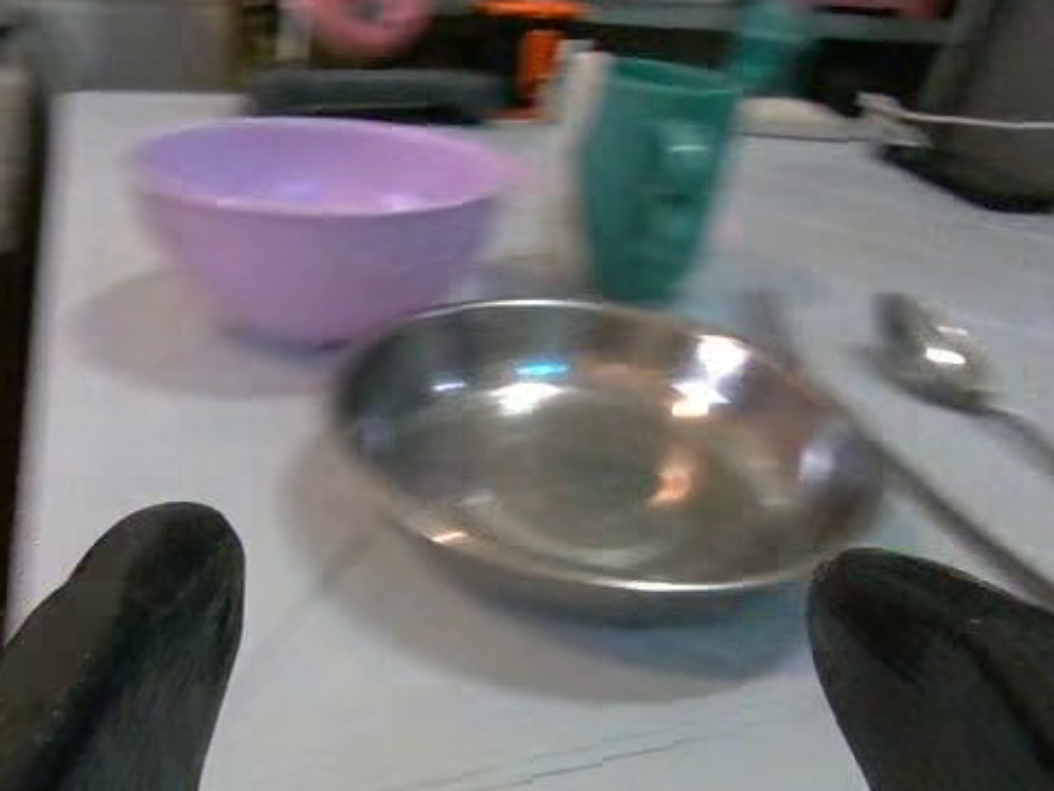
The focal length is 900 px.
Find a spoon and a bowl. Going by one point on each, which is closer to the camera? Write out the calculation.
Spoon: at (932, 358), depth ≈ 35.9 cm
Bowl: at (601, 461), depth ≈ 28.7 cm
Depths: 28.7 < 35.9
Closer to the camera: bowl
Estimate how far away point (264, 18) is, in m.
0.751
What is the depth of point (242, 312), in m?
0.324
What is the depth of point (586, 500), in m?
0.272
